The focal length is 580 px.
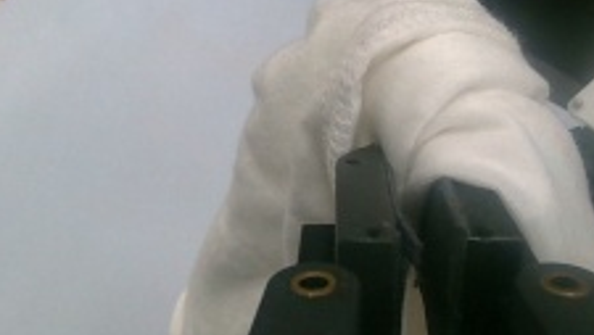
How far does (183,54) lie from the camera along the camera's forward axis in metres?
0.428

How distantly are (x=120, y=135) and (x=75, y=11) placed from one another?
0.112 metres

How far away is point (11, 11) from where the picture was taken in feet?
1.349

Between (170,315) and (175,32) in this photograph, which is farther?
(175,32)

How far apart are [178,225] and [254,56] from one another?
0.514 feet

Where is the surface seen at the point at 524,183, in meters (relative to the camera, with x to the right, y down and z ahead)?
(0.038, 0.003, 0.094)

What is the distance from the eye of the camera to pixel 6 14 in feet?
1.341

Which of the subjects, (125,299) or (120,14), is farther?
(120,14)

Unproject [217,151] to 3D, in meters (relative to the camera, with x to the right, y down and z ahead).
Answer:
(-0.052, -0.010, 0.388)

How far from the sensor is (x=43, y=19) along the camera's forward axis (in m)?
0.414

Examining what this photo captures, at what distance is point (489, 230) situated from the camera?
8.0 cm

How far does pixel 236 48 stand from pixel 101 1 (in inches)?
4.02

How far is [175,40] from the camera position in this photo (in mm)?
434

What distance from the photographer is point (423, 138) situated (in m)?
0.108

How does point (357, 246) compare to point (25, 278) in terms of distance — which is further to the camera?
point (25, 278)

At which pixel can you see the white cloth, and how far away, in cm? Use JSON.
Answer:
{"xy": [444, 93], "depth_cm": 11.3}

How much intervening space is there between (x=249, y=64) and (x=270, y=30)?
4.3 centimetres

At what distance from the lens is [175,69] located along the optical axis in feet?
1.372
